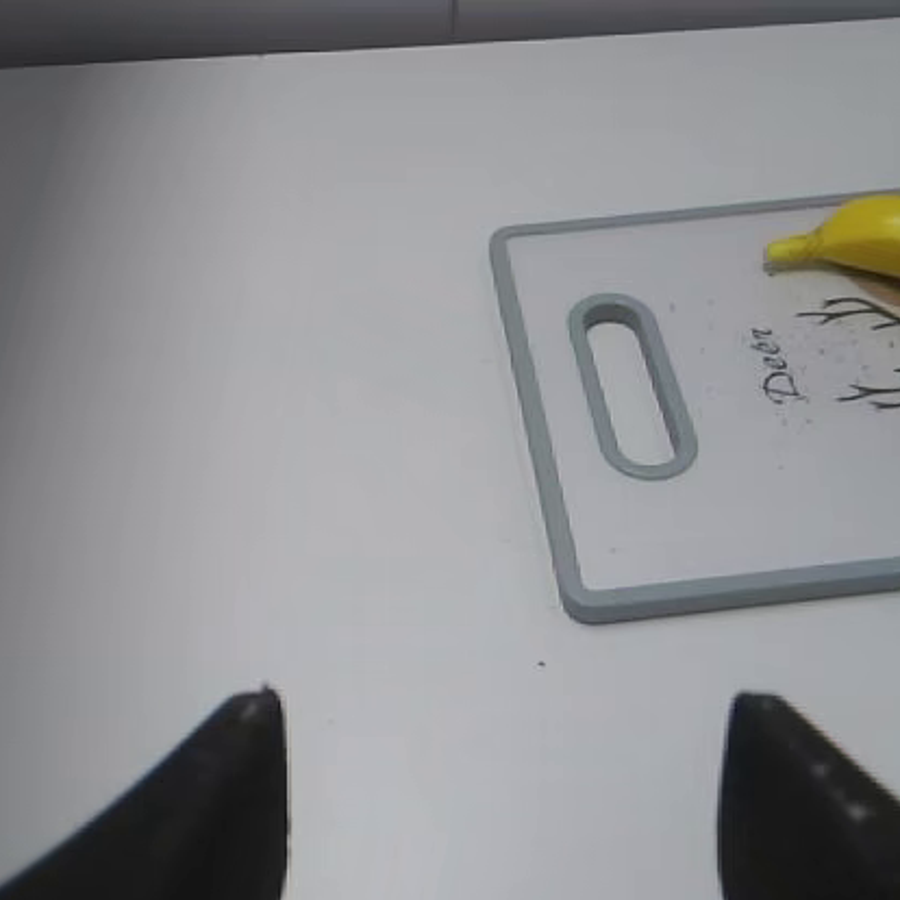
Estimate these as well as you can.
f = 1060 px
Q: State the lateral offset of the cutting board @ (846, 446) with respect to the gripper tips.
A. 145 millimetres left B. 145 millimetres right
A: B
Q: what's the forward distance to the cutting board @ (846, 446) from the fingertips along the tool axis
A. 315 millimetres B. 161 millimetres
A: A
